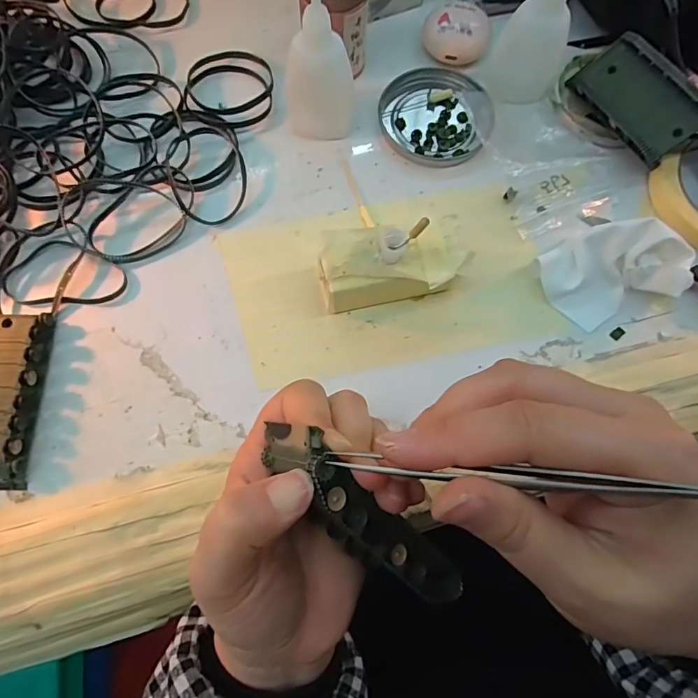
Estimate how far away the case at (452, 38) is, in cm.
34.2
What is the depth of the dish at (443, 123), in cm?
33.1
